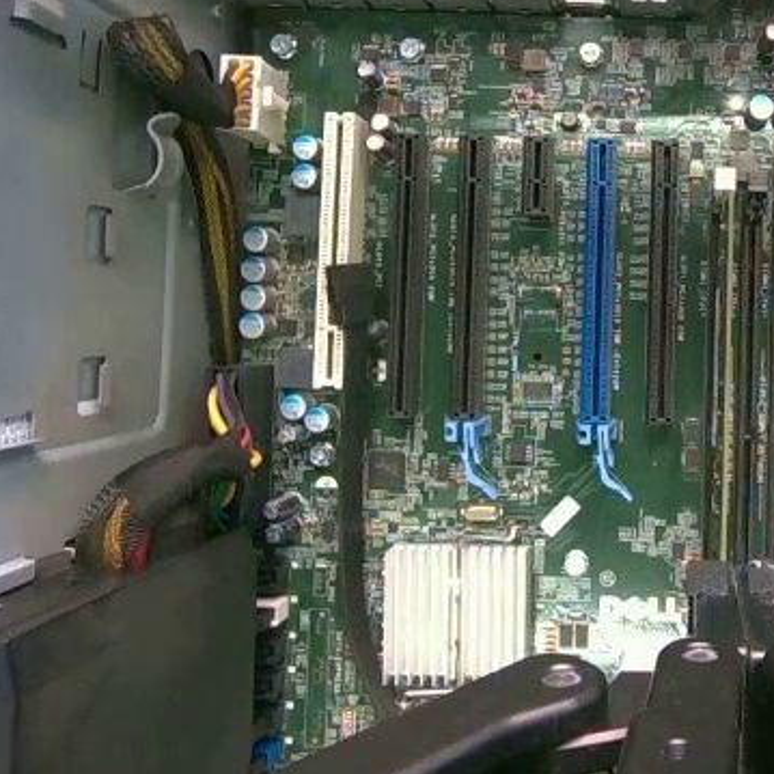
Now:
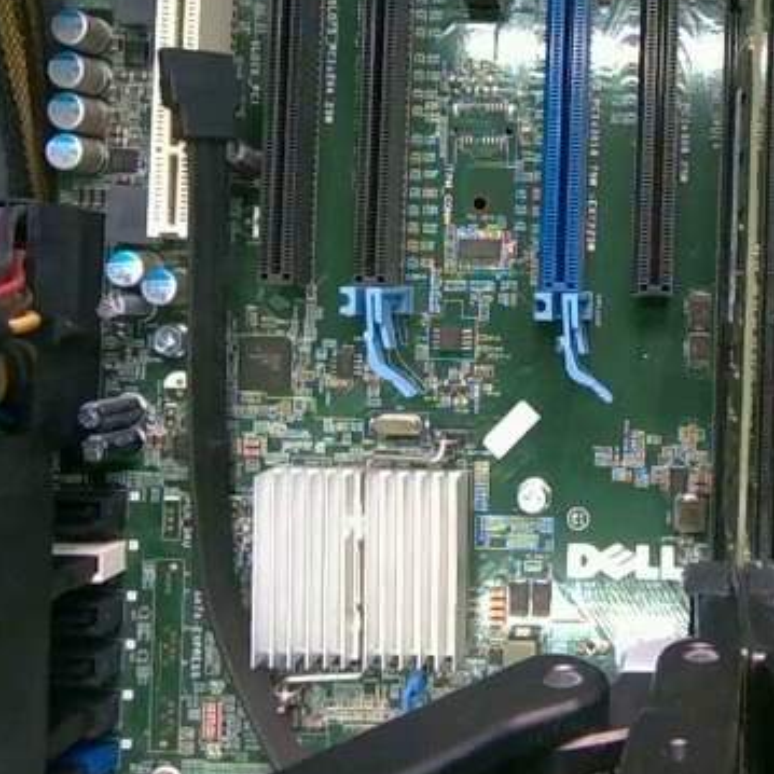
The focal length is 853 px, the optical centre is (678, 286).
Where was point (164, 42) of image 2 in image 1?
[324, 253]
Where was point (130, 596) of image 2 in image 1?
[291, 635]
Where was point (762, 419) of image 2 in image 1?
[736, 508]
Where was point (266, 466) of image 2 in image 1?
[388, 543]
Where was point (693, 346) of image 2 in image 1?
[687, 456]
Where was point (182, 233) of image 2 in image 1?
[337, 386]
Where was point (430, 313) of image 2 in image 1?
[502, 434]
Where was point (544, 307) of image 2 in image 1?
[585, 435]
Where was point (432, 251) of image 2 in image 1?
[504, 390]
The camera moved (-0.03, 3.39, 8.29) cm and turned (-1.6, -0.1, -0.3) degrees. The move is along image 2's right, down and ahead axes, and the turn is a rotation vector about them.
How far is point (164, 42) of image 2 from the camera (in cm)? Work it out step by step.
Match in image 1: (324, 253)
Lens distortion: small
Corrected for the turn = (324, 253) rotated by (1.6, 0.1, 0.3) degrees = (325, 227)
Shift in y = 227 - 42 = 185 px
Pixels from centre = 227 - 286 = -59 px
Depth = (focal length × move down - pixels from centre × move ahead) / shift = (853 × 3.39 - (-59) × 8.29) / 185 = (2891.67 - (-489.11)) / 185 = 3380.78 / 185 = 18.3 cm
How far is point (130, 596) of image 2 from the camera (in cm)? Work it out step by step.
Match in image 1: (291, 635)
Lens distortion: too large to triangulate
Estimated depth ≈ 18.9 cm
